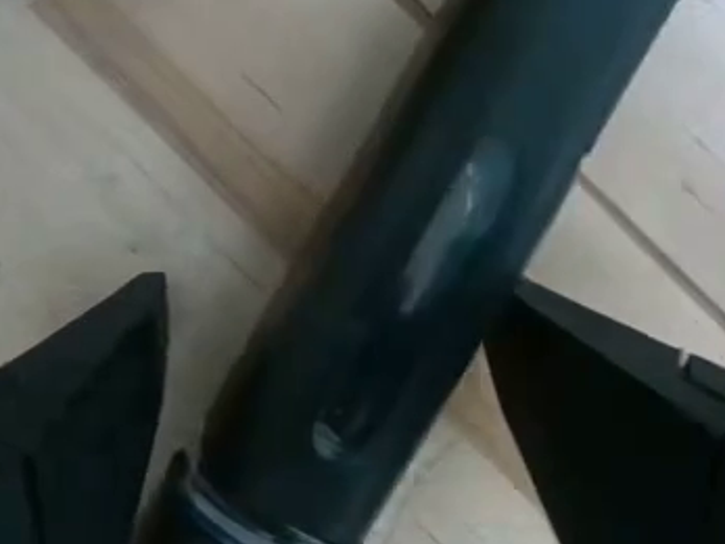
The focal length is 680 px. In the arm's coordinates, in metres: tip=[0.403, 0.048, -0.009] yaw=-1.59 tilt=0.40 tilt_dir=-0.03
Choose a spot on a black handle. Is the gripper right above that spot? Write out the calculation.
Black handle: pixel (448, 239)
Spot straight below the gripper: (342, 308)
Error right in the picture ≈ 0.011 m
Error up in the picture ≈ 0.012 m
Picture right, in the arm's axes = (cos(yaw), sin(yaw)) = (cos(-1.59), sin(-1.59)) = (-0.019, -1.000)
Picture up, in the arm's axes = (-sin(yaw), cos(yaw)) = (1.000, -0.019)
Move = error right × picture right + error up × picture up = 0.011 × (-0.019, -1.000) + 0.012 × (1.000, -0.019) = (0.012, -0.011) m
Goal = tip + move = (0.403, 0.048) + (0.012, -0.011) = (0.415, 0.037) m
Length of the move = √(0.012² + (-0.011)²) = 0.016 m
Lined up (within 0.02 m)? 0.016 < 0.02, so yes
